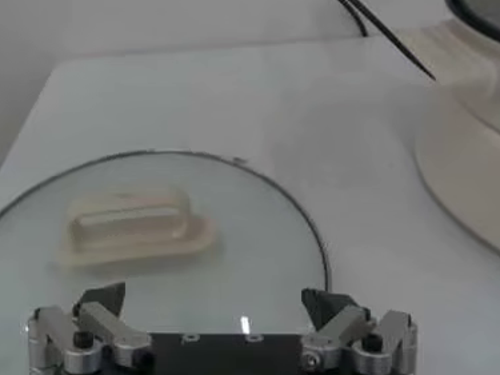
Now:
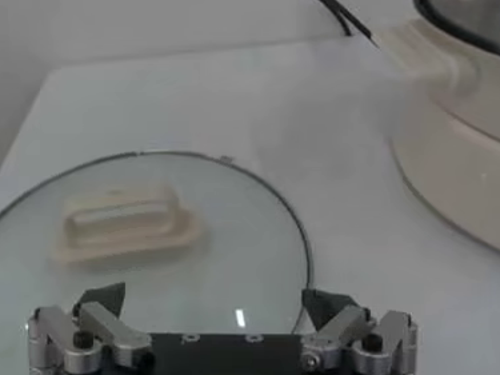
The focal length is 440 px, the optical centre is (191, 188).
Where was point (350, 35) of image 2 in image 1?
[366, 36]
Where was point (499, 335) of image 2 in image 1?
out of view
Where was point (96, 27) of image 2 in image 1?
[106, 21]
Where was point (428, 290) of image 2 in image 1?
[453, 307]
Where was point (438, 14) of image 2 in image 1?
[473, 14]
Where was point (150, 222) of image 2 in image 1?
[159, 226]
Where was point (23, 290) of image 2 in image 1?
[24, 293]
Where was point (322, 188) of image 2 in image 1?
[338, 195]
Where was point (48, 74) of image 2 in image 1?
[55, 67]
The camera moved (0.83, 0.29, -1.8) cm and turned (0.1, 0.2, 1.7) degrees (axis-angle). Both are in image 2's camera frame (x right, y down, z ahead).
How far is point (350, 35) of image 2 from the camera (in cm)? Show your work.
Match in image 1: (366, 36)
Lens distortion: small
Corrected for the turn = (366, 36) rotated by (-0.1, -0.2, -1.7) degrees = (360, 32)
Parallax in x = 360 - 350 = 10 px
Pixels from centre = 360 - 191 = 169 px
Depth = (focal length * move right - pixels from centre * move ahead) / parallax = (440 * 0.83 - 169 * (-1.8)) / 10 = (365.2 - (-304.2)) / 10 = 669.4 / 10 = 66.9 cm
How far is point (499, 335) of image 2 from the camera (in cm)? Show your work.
Match in image 1: out of view, so can't triangulate
Estimated depth ~ 28.9 cm
